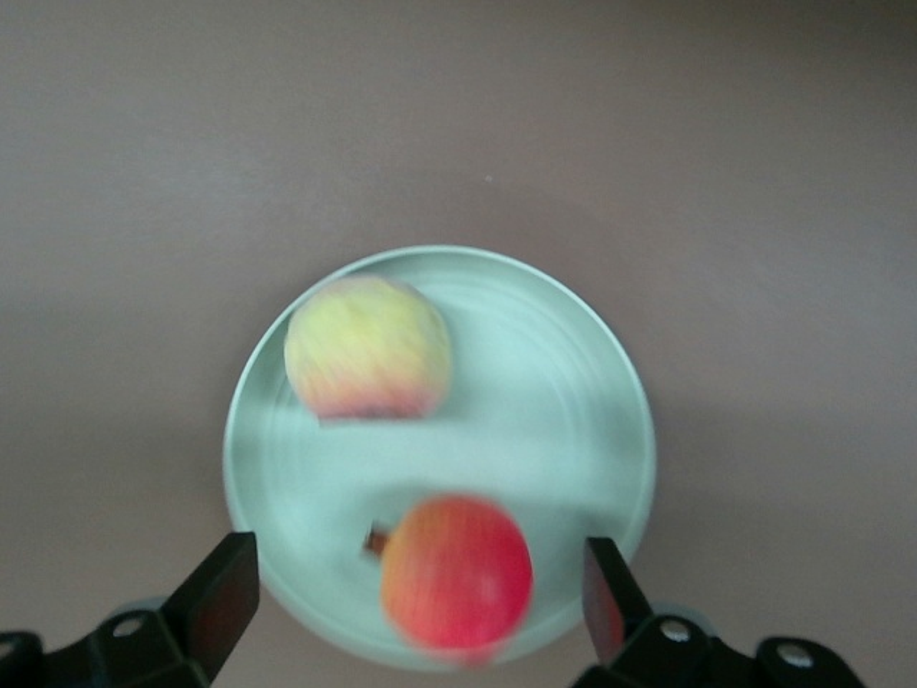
1. How much more must the gripper move forward for its fingers to be level with the red fruit?
0.080 meters or so.
2. How far is the plate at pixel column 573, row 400 from the fingertips, broken down into sideways, up-down and forward-back?
0.076 meters right, 0.011 meters up and 0.153 meters forward.
3. Forward gap along the gripper's axis between gripper tips and the peach?
Roughly 0.085 meters.
